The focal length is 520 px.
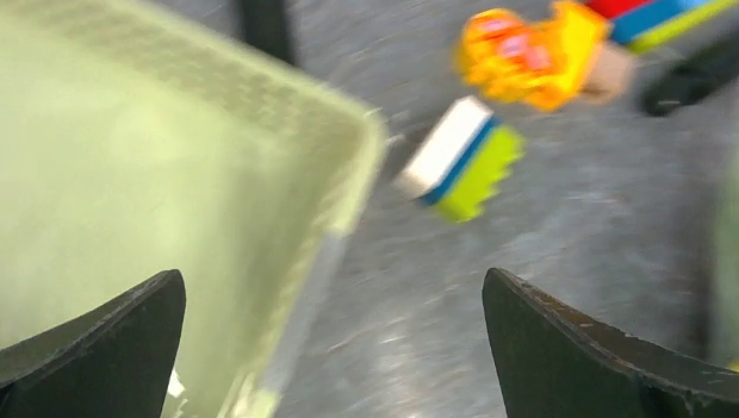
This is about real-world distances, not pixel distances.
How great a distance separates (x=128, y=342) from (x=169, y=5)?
29.8 cm

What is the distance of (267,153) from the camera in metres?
0.332

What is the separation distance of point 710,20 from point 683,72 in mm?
80

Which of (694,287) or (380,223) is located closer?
(380,223)

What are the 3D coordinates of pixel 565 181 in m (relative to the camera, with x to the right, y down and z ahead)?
(0.140, -0.019, 0.377)

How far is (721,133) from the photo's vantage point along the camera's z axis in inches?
16.29

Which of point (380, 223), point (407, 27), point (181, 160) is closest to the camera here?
point (181, 160)

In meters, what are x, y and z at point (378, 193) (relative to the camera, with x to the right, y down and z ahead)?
(0.005, -0.010, 0.346)

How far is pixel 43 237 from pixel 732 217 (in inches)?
16.62

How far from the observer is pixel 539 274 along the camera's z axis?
14.18 inches

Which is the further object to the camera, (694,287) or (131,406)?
(694,287)

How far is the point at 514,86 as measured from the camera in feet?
1.150

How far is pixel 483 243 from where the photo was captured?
1.167 ft

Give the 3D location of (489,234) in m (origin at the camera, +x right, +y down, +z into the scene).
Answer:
(0.081, 0.017, 0.358)

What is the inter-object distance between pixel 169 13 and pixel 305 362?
0.806 ft

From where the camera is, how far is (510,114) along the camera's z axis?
0.378 m

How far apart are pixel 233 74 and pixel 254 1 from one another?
2.93 inches

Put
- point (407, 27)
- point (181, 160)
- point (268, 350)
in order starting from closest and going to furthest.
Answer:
point (268, 350) → point (181, 160) → point (407, 27)

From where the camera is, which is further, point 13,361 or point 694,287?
point 694,287

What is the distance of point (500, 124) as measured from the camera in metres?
0.374

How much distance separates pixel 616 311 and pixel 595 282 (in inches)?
0.99

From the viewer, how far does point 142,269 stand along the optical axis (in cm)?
30.4

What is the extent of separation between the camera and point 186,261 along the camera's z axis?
310 millimetres
